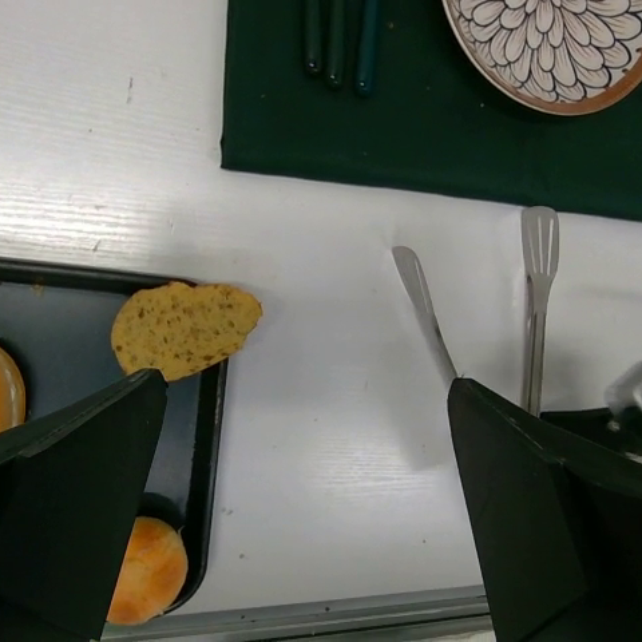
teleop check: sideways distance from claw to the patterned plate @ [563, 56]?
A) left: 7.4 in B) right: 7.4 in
B) right: 7.4 in
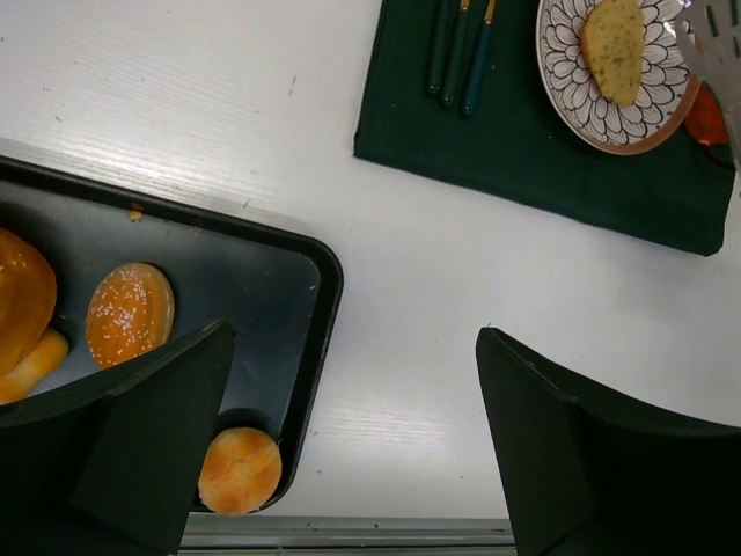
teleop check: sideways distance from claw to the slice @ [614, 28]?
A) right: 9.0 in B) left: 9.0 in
A) right: 9.0 in
